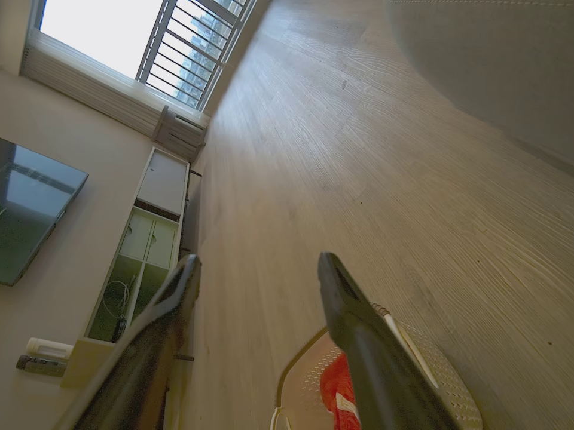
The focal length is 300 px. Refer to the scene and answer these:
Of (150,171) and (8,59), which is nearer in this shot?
(150,171)

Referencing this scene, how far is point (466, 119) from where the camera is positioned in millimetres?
613

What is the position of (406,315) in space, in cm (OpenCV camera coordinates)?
(22.1, 18.7, 57.2)

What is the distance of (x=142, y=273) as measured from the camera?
4.951 ft

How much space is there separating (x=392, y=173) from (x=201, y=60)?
3.51m

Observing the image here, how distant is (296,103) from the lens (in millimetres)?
1418

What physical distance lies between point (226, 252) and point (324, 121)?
0.81 m

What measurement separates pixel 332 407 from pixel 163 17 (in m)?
4.01

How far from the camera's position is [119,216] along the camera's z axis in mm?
2186

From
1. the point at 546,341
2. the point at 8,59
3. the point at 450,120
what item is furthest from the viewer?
the point at 8,59

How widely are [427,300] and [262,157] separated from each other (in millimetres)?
1175

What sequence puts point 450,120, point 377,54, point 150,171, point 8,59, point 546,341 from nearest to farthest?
point 546,341
point 450,120
point 377,54
point 150,171
point 8,59

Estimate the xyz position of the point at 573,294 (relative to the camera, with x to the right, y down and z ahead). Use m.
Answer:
(0.359, 0.100, 0.393)

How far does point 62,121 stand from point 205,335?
2.72 meters

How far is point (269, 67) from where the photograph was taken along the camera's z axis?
2.10m

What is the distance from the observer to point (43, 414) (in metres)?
1.12

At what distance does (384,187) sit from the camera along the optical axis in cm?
74.2

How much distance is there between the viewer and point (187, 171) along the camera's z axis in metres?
2.55

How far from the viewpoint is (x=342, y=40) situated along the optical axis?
4.022ft

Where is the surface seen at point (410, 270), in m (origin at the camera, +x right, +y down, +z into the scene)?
(0.238, 0.108, 0.601)

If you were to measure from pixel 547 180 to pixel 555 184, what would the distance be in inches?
0.50

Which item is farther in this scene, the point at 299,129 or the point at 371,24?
the point at 299,129

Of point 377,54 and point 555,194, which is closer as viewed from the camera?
point 555,194
